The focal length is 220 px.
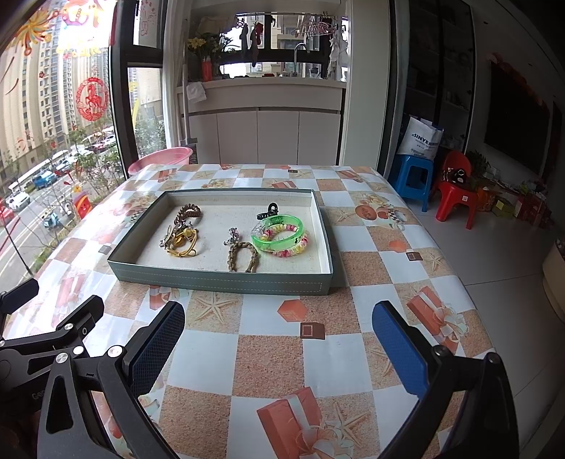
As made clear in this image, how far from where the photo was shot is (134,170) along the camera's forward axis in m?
1.058

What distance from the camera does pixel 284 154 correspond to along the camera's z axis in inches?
61.93

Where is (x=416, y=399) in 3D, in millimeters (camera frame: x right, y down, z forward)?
(129, 159, 136)

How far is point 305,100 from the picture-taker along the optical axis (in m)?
1.321

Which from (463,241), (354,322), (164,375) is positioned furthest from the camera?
(463,241)

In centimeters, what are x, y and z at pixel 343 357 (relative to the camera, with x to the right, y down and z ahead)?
(6.1, 12.3, 18.5)

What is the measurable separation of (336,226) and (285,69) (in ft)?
6.201

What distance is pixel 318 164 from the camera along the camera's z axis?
161.2cm

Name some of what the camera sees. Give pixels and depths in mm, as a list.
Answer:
- small metal clasp (232, 234): 316 mm

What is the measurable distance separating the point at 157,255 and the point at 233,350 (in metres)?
0.187

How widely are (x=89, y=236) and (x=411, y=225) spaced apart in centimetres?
61.6

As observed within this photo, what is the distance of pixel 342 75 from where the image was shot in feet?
4.716

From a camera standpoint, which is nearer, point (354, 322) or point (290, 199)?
point (354, 322)

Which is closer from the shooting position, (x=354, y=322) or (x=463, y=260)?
(x=354, y=322)

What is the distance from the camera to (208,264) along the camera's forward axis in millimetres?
280

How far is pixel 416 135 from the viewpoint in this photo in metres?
1.300

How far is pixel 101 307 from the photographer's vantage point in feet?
0.402

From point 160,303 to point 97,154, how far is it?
113.9cm
